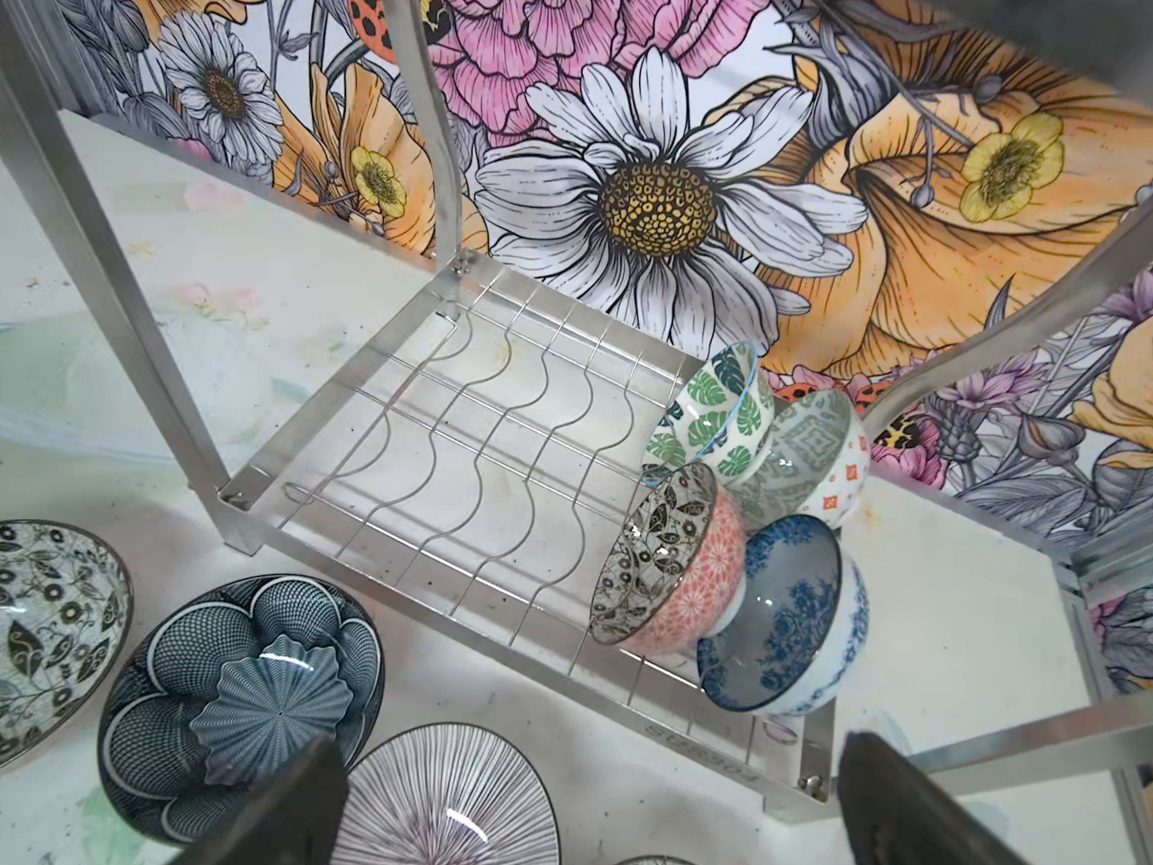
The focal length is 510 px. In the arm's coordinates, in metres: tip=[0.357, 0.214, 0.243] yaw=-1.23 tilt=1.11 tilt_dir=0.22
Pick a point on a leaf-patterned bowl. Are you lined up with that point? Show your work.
Leaf-patterned bowl: pixel (10, 599)
Where the gripper would land, going straight down: (493, 830)
Error right in the picture ≈ -0.264 m
Error up in the picture ≈ 0.097 m
Picture right, in the arm's axes = (cos(yaw), sin(yaw)) = (cos(-1.23), sin(-1.23)) = (0.334, -0.942)
Picture up, in the arm's axes = (-sin(yaw), cos(yaw)) = (0.942, 0.334)
Move = error right × picture right + error up × picture up = -0.264 × (0.334, -0.942) + 0.097 × (0.942, 0.334) = (0.003, 0.281) m
New position = tip + move = (0.357, 0.214) + (0.003, 0.281) = (0.360, 0.495) m
Distance to move = √(0.003² + 0.281²) = 0.281 m
Lined up (within 0.02 m)? 0.281 ≥ 0.02, so no
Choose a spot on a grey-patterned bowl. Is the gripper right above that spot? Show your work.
Grey-patterned bowl: pixel (256, 671)
Where the gripper would land, going straight down: (493, 830)
Error right in the picture ≈ -0.137 m
Error up in the picture ≈ 0.070 m
Picture right, in the arm's axes = (cos(yaw), sin(yaw)) = (cos(-1.23), sin(-1.23)) = (0.334, -0.942)
Picture up, in the arm's axes = (-sin(yaw), cos(yaw)) = (0.942, 0.334)
Move = error right × picture right + error up × picture up = -0.137 × (0.334, -0.942) + 0.070 × (0.942, 0.334) = (0.020, 0.152) m
New position = tip + move = (0.357, 0.214) + (0.020, 0.152) = (0.377, 0.366) m
Distance to move = √(0.020² + 0.152²) = 0.153 m
Lined up (within 0.02 m)? 0.153 ≥ 0.02, so no
